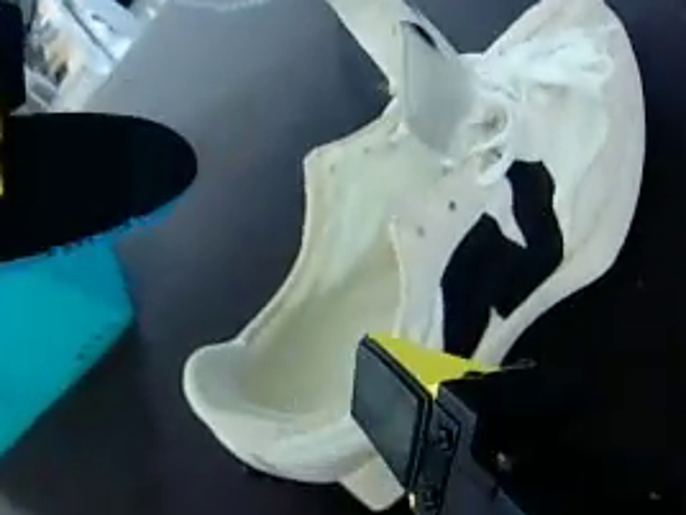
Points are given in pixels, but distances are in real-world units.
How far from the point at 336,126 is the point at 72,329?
0.288 metres

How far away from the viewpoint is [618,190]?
23.9 cm

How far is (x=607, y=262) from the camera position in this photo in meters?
0.241

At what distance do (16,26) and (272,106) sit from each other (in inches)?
12.42

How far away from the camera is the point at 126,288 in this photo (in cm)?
50.2

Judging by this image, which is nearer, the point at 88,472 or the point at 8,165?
the point at 8,165

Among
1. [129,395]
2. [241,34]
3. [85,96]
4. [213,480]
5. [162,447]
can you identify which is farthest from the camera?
[85,96]

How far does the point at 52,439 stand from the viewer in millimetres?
445

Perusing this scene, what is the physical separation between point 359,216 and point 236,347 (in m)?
0.080

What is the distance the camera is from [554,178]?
0.227 m

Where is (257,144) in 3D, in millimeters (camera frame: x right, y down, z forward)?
(-79, -104, 488)

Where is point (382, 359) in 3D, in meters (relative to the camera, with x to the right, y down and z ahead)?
(0.009, 0.021, 0.109)

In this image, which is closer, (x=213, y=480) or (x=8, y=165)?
(x=8, y=165)

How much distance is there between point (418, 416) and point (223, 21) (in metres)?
0.700

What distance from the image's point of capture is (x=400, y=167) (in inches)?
9.62

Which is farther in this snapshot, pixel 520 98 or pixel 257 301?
pixel 257 301

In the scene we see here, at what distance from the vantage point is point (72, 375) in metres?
0.463

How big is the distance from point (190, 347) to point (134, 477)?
11.2 cm

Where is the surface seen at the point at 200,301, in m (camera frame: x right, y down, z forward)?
(-0.113, 0.036, 0.428)

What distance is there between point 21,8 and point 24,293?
26.5 centimetres

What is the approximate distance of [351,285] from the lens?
25.8cm

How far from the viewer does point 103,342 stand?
1.512 feet

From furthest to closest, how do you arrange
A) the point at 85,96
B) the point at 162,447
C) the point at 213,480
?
1. the point at 85,96
2. the point at 162,447
3. the point at 213,480
